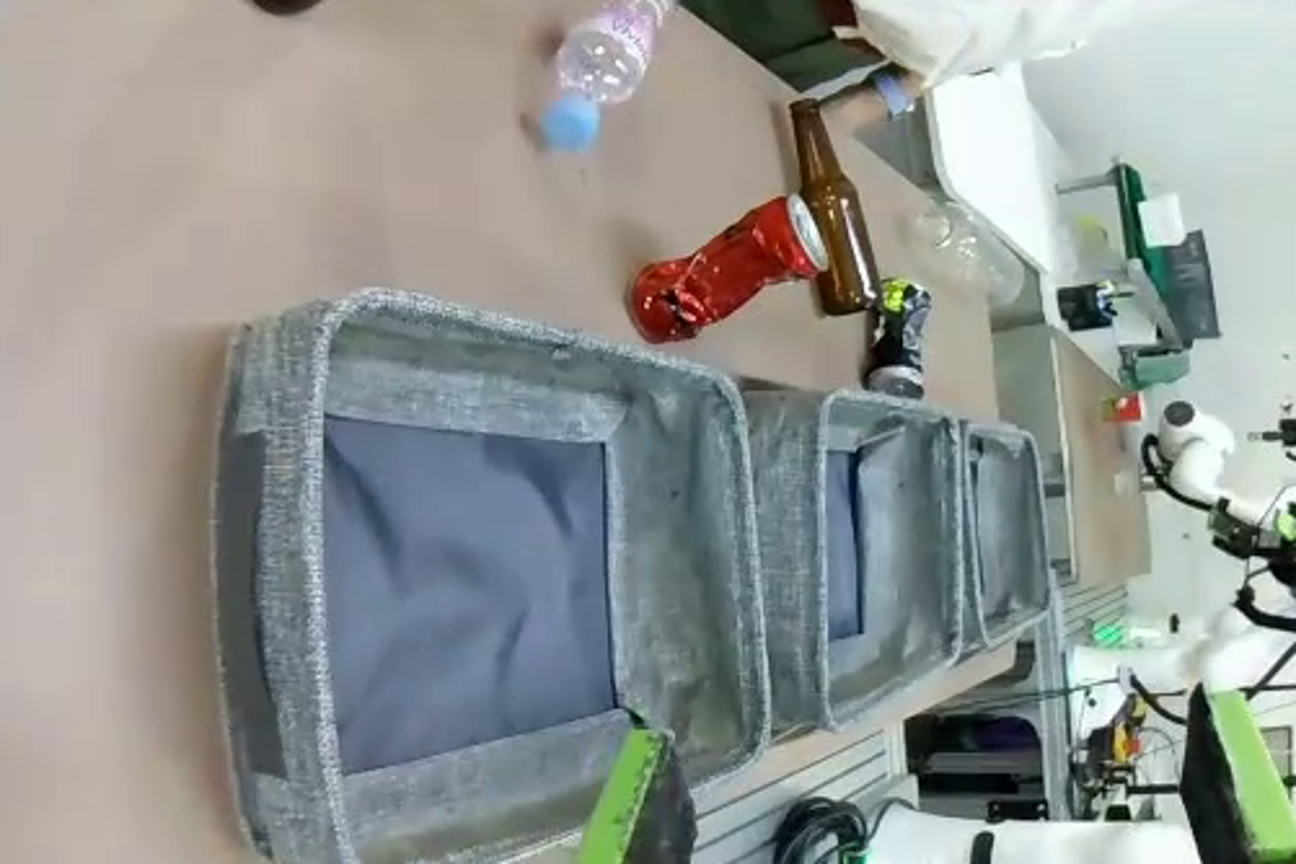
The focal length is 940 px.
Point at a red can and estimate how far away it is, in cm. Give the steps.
Location: (684, 293)
Edges: (632, 318), (817, 226)
Apparent span = sqrt((817 - 632)**2 + (318 - 226)**2) = 207 px
True span ~ 13.1 cm
Distance from the camera = focal length * true span / apparent span = 940 * 13.1 / 207 = 59.5 cm
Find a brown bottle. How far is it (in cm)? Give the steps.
Location: (834, 187)
Edges: (813, 102), (854, 311)
Apparent span = sqrt((854 - 813)**2 + (311 - 102)**2) = 213 px
True span ~ 19.0 cm
Distance from the camera = focal length * true span / apparent span = 940 * 19.0 / 213 = 83.8 cm
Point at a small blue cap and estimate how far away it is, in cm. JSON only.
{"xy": [570, 125], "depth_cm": 50.3}
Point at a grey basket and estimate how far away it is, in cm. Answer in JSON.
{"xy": [485, 513], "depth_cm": 45.9}
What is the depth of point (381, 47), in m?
0.422
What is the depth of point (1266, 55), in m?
2.533
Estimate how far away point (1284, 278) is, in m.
3.079
